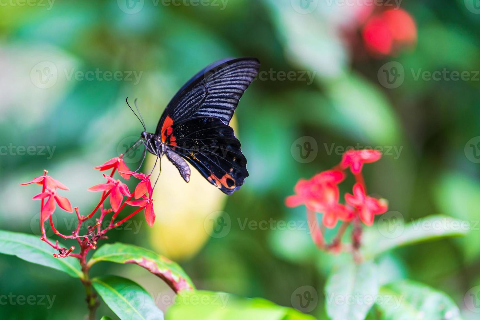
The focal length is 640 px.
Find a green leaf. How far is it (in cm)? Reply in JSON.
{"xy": [408, 232], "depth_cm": 42.3}
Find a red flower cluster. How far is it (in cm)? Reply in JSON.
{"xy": [106, 191], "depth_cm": 34.8}
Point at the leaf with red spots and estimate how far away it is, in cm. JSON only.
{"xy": [145, 262], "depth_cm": 34.2}
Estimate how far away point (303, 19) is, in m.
0.576
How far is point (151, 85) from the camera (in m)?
0.603
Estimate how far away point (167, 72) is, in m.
0.587
